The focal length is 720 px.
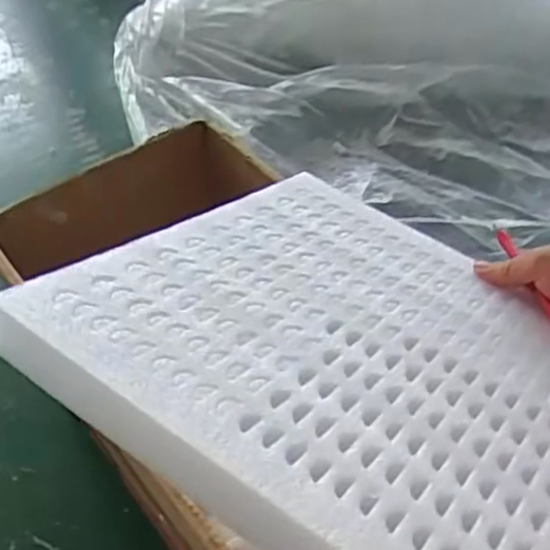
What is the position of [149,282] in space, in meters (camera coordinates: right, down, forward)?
(-0.080, 0.005, 0.463)

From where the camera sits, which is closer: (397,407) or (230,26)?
(397,407)

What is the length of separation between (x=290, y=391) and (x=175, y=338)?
74 millimetres

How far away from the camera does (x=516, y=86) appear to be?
4.908ft

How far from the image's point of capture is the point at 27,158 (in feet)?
5.113

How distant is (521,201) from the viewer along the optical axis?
1.290 m

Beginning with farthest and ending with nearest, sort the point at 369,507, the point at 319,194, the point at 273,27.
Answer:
the point at 273,27 > the point at 319,194 > the point at 369,507

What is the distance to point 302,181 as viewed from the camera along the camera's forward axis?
65.9 cm

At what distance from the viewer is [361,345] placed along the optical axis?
46.3 cm

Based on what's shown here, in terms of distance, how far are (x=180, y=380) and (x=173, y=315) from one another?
60 mm

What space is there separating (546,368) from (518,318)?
2.30 inches

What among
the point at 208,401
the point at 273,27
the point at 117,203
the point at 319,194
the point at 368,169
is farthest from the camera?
the point at 273,27

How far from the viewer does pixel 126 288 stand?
1.483 feet

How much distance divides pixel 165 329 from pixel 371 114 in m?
1.242

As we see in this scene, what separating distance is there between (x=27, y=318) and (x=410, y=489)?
22.4 cm

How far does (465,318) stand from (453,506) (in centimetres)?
19.1

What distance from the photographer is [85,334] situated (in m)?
0.402

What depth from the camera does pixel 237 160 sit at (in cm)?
94.4

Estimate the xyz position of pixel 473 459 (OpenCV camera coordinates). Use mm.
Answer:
(112, 104, 395)

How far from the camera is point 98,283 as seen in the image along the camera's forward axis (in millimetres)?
447

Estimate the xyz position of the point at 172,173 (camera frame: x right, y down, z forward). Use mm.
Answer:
(-128, -126, 922)

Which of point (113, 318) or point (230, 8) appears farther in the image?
point (230, 8)
